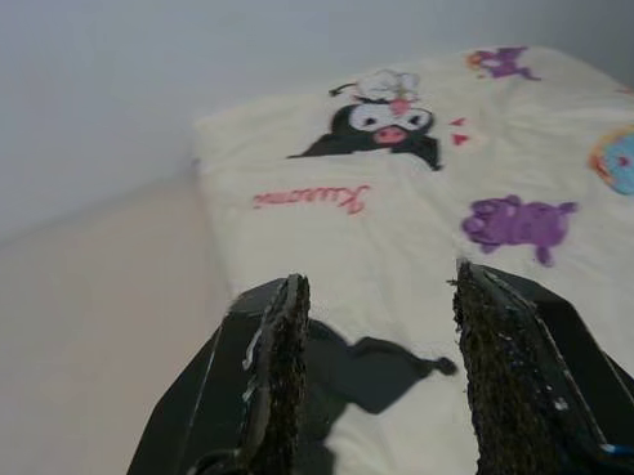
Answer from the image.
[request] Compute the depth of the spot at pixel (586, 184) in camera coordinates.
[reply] Looks like 0.574 m.
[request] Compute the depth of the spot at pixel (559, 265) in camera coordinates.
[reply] Looks like 0.492 m.
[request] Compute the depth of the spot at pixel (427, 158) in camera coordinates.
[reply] Looks like 0.680 m.
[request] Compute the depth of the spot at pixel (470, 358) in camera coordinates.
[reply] Looks like 0.101 m.
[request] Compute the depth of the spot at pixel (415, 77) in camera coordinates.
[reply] Looks like 0.821 m.
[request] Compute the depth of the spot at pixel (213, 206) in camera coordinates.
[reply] Looks like 0.701 m.
